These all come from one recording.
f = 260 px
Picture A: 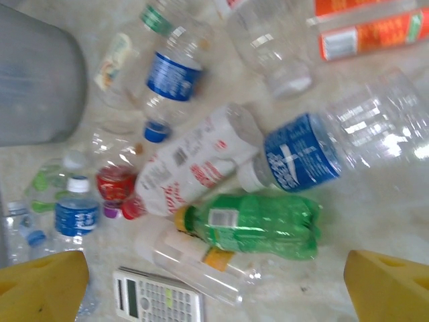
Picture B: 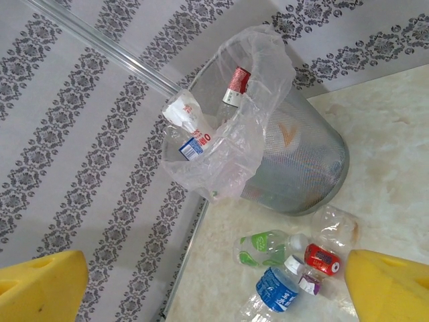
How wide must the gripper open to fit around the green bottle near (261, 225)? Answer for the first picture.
about 5.8 cm
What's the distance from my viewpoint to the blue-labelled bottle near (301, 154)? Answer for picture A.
about 21.5 cm
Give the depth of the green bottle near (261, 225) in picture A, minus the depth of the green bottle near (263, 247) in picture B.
-25.7 cm
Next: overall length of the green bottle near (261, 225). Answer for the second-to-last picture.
about 14.8 cm
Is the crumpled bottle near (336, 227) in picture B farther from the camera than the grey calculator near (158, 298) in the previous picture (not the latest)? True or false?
true
